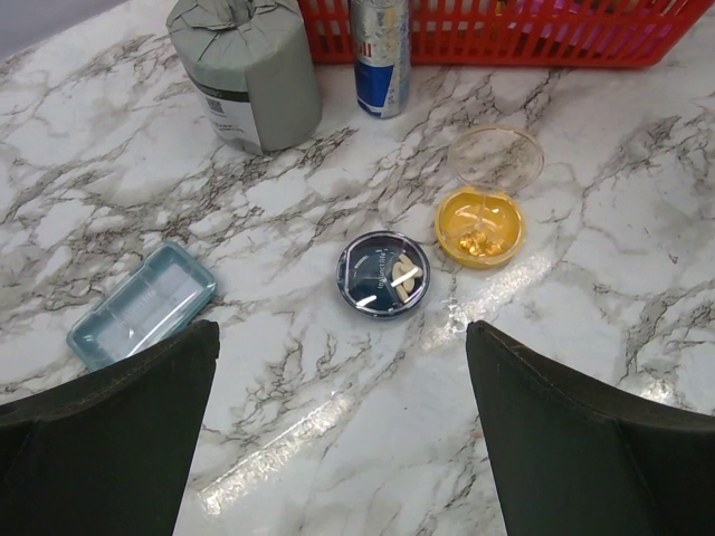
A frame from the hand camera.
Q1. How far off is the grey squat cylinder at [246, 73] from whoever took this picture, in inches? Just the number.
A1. 12.9

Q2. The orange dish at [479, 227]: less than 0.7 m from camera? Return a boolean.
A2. true

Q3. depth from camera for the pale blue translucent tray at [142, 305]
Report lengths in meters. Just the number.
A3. 0.362

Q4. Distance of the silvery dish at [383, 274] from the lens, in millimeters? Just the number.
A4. 355

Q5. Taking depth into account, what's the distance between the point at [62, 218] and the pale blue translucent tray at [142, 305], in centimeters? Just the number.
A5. 13.8

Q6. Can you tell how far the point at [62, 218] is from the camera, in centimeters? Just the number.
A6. 41.1

